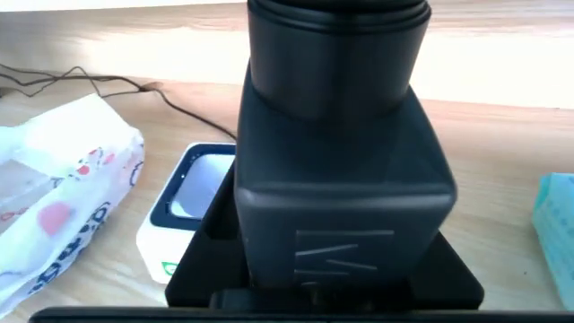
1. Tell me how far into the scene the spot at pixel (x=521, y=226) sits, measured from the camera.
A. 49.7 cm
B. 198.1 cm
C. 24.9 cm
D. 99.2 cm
C
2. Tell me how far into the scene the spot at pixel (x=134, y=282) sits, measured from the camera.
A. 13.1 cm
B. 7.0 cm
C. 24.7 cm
C
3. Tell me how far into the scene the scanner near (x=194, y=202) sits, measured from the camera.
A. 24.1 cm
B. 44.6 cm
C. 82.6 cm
A
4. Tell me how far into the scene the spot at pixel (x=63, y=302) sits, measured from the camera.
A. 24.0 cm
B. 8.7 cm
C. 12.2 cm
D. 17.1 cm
A
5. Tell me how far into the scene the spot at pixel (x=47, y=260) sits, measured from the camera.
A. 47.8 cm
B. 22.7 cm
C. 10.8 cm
B
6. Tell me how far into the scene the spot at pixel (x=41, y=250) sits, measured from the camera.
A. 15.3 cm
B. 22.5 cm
B
